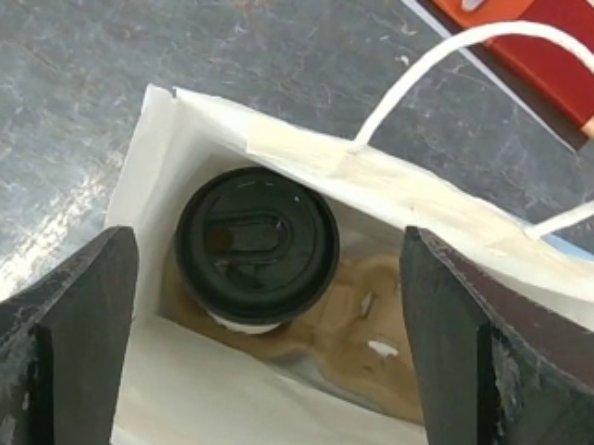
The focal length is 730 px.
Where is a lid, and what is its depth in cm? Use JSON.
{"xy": [257, 234], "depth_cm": 39.0}
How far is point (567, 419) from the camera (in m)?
0.066
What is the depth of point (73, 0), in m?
0.570
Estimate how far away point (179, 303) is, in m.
0.482
